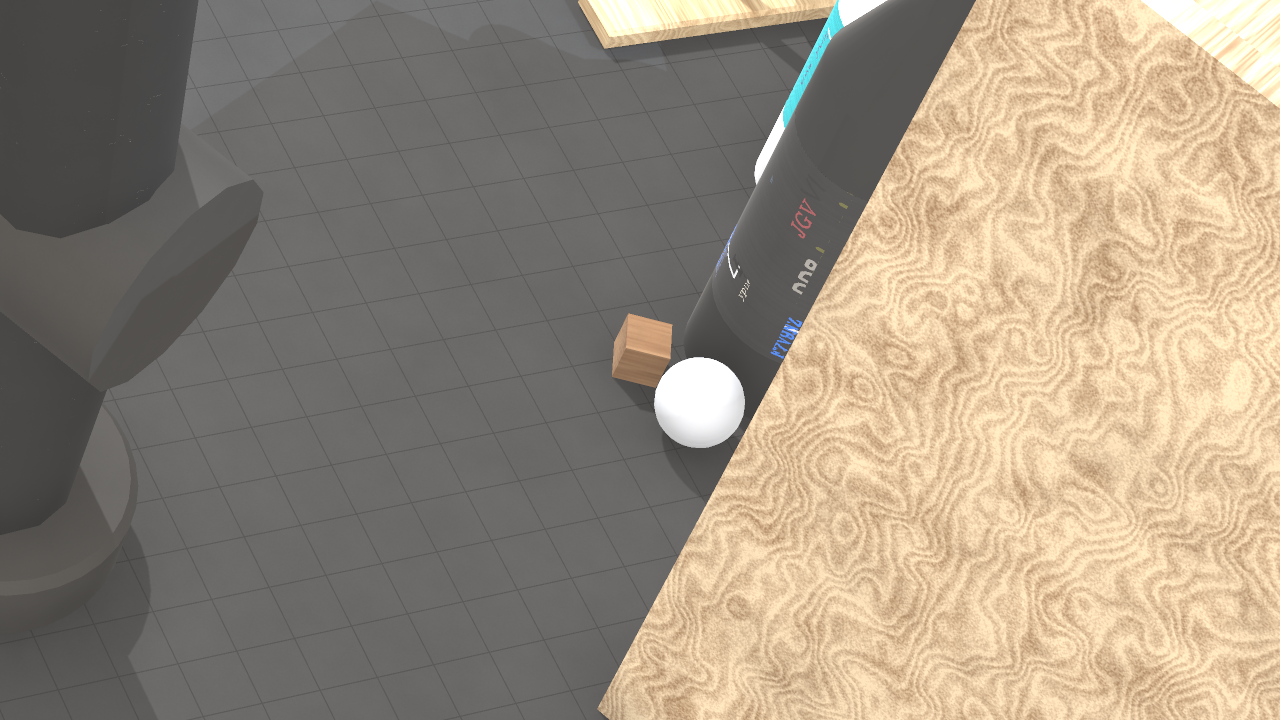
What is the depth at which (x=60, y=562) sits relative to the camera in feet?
5.882

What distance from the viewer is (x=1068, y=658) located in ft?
5.563

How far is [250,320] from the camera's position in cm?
195.3

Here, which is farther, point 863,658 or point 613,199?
point 613,199

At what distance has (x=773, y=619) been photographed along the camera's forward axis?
1.784 meters

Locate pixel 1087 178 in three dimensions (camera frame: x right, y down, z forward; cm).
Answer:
(15.6, -6.3, 157.4)

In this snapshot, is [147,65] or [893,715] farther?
[893,715]

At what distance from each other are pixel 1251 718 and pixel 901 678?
0.160 metres

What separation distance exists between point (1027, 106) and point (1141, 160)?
47mm

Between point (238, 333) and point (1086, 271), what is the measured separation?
483mm

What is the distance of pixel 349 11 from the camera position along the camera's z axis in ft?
6.864

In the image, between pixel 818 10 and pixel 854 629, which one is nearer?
pixel 854 629

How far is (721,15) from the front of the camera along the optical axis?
2153 mm

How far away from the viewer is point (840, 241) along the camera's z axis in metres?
1.921

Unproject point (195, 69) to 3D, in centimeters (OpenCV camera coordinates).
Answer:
(-20.1, -13.1, 203.7)

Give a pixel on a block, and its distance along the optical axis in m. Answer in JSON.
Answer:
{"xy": [642, 350], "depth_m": 1.986}

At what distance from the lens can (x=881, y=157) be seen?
188.2cm

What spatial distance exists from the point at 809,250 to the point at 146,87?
1.431 feet
